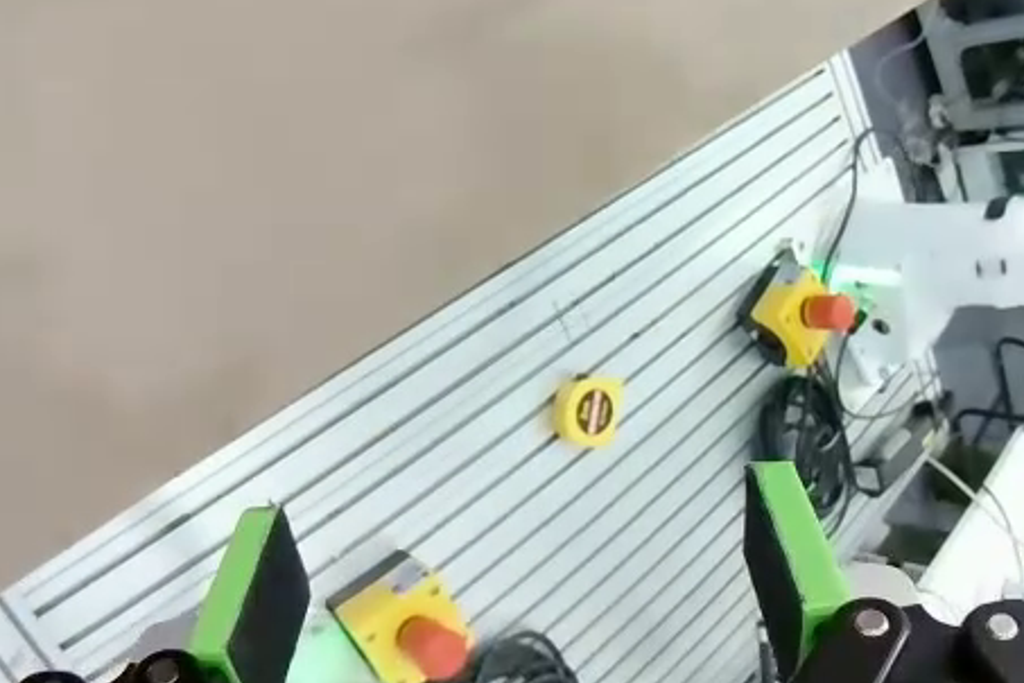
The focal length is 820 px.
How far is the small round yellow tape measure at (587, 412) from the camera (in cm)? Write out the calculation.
Actual span ≈ 5.7 cm
Opposite edges: (584, 446), (590, 379)
Apparent span = √((590 - 584)² + (446 - 379)²) = 67 px
Depth = focal length · actual span / apparent span = 820 · 5.7 / 67 = 69.8 cm
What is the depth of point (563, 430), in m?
0.67
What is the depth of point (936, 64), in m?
2.55
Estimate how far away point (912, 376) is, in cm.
100.5
